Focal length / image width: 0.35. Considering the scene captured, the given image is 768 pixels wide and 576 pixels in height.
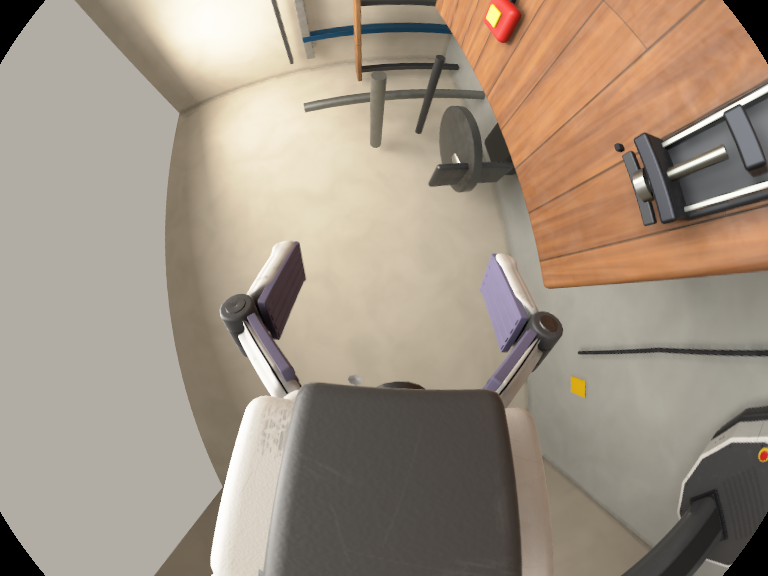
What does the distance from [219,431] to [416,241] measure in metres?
2.362

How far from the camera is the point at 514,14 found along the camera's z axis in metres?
0.299

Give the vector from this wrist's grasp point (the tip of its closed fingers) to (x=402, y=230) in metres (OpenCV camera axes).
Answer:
(0.134, -0.421, 1.848)

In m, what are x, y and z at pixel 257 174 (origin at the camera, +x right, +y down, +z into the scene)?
(-1.065, -0.956, 1.945)

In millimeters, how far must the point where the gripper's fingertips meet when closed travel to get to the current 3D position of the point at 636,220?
411

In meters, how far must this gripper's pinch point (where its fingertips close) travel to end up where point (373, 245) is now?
1.859

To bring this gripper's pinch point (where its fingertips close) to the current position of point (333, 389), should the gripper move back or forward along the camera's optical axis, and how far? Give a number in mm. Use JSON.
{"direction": "back", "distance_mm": 100}

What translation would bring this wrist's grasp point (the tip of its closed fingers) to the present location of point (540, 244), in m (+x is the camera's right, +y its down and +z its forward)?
(0.362, -0.090, 0.414)

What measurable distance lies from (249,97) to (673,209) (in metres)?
3.063

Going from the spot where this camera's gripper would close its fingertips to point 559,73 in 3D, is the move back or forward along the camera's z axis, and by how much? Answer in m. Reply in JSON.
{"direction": "forward", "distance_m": 0.173}

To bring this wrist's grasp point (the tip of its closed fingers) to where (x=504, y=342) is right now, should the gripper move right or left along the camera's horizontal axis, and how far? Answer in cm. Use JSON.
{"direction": "right", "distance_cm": 4.7}

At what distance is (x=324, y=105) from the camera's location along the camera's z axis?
1634mm

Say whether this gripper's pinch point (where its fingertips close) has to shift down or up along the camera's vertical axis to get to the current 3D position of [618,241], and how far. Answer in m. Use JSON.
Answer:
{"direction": "up", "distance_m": 0.065}

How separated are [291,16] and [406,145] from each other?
1600 mm

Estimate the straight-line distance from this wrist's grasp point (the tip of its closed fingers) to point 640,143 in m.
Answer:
0.337

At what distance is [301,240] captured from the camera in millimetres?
1942

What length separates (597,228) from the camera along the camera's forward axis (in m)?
0.361

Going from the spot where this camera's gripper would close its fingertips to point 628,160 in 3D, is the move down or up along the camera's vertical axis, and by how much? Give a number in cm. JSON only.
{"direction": "up", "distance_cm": 15.4}

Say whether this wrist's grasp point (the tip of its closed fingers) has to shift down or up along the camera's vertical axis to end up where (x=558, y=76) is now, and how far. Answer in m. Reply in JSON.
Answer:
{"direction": "up", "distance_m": 0.387}

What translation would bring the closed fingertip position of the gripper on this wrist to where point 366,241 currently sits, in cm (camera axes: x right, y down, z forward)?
(-13.6, -33.3, 183.1)
